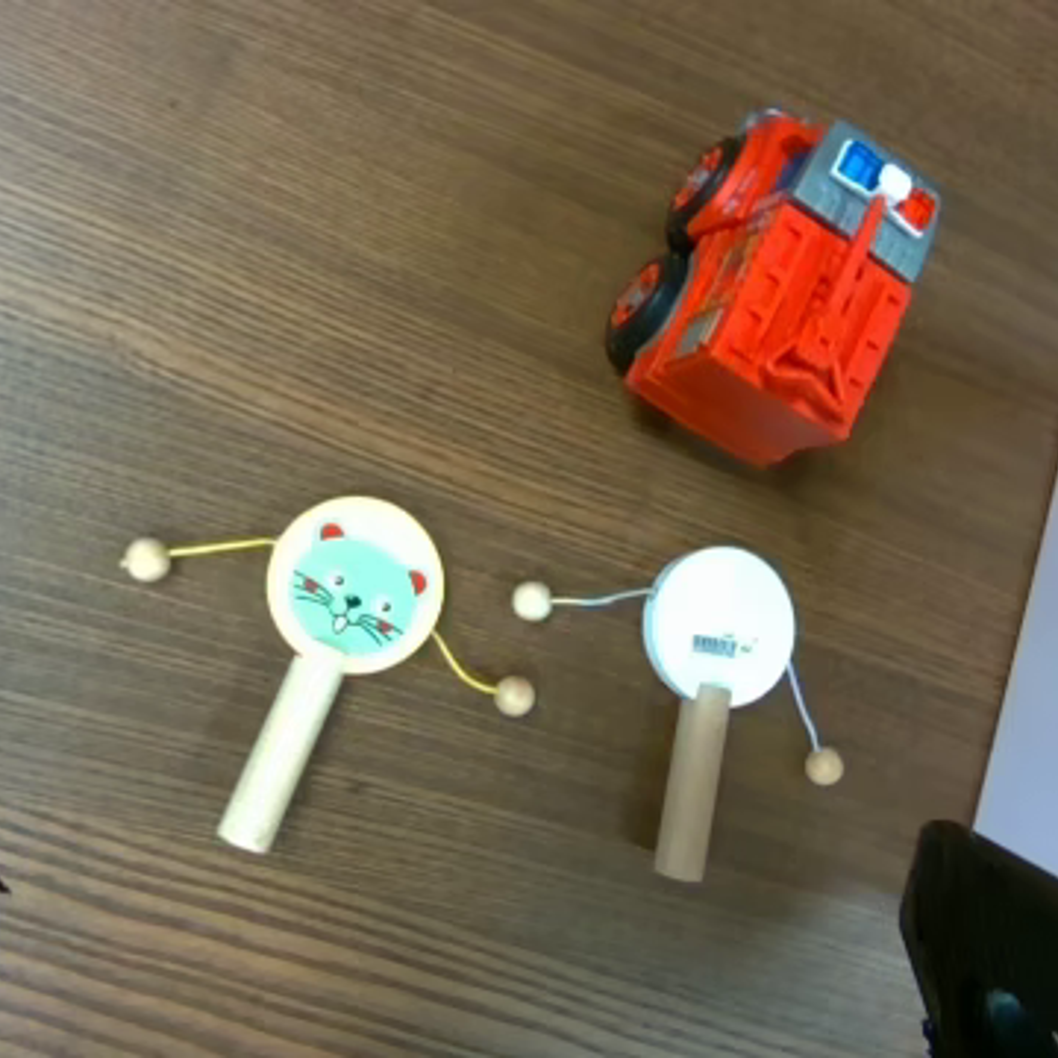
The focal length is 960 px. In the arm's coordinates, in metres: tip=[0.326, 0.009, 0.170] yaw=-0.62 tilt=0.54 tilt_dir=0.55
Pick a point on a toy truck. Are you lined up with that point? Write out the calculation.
Toy truck: at (756, 318)
Spot straight below the gripper: (306, 676)
Error right in the image ≈ 0.104 m
Error up in the image ≈ 0.092 m
Image right, in the arm's axes = (cos(yaw), sin(yaw)) = (cos(-0.62), sin(-0.62)) = (0.814, -0.581)
Image up, in the arm's axes = (-sin(yaw), cos(yaw)) = (0.581, 0.814)
Move = error right × image right + error up × image up = 0.104 × (0.814, -0.581) + 0.092 × (0.581, 0.814) = (0.138, 0.014) m
Target = tip + move = (0.326, 0.009) + (0.138, 0.014) = (0.464, 0.023) m
Length of the move = √(0.138² + 0.014²) = 0.139 m
Lined up (within 0.02 m)? 0.139 ≥ 0.02, so no
